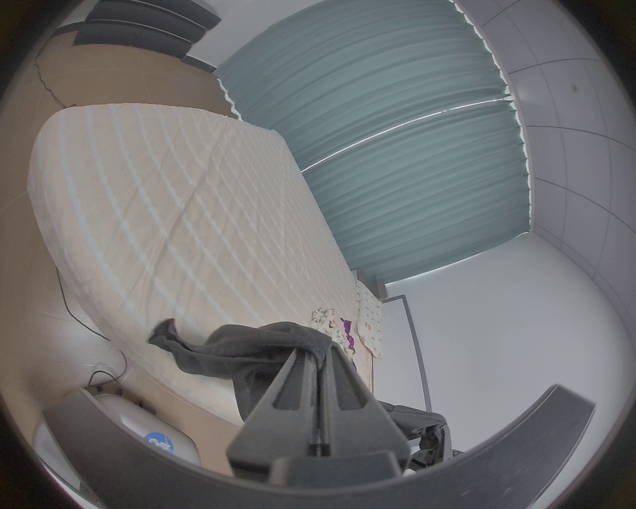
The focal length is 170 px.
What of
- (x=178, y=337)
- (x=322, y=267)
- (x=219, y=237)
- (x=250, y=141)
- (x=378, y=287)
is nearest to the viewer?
(x=178, y=337)

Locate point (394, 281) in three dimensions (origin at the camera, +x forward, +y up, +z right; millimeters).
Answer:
(2106, -354, 1007)

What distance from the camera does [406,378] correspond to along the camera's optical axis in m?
1.068

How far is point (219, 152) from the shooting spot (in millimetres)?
533

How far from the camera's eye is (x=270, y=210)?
29.40 inches

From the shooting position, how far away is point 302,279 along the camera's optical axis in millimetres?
816

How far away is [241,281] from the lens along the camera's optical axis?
18.85 inches

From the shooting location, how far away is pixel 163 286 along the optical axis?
0.276 m

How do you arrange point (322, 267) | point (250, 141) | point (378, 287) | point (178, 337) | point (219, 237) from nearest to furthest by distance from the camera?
point (178, 337) → point (219, 237) → point (250, 141) → point (322, 267) → point (378, 287)

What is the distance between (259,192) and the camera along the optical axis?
70.8 cm

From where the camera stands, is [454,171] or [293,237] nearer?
[293,237]

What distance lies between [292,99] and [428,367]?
8.760 ft

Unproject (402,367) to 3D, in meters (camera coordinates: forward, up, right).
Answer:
(1.166, -0.926, 0.703)

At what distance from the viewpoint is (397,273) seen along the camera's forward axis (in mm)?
2077

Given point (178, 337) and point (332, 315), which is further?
point (332, 315)

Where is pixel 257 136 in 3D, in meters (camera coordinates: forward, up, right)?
(0.847, 0.683, -0.343)

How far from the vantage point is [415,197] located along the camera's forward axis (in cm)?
156.8

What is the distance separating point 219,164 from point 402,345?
1787 mm

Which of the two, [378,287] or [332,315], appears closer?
[332,315]

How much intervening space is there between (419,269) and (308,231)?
1.639 m

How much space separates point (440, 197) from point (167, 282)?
2.100 metres

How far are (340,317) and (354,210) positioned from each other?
115.1cm

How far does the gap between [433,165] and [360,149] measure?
2.448 feet
